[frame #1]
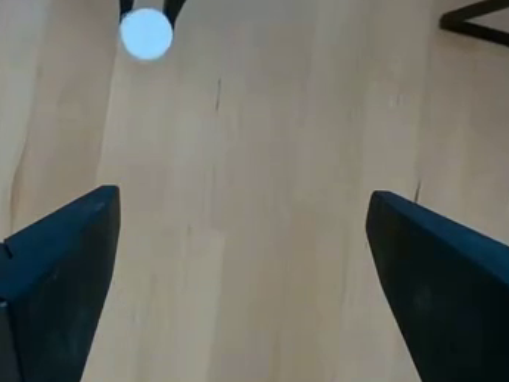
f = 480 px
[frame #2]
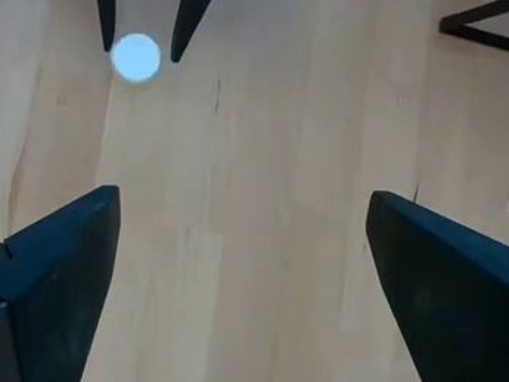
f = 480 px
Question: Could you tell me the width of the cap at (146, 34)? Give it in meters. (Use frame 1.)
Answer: Looks like 0.027 m.

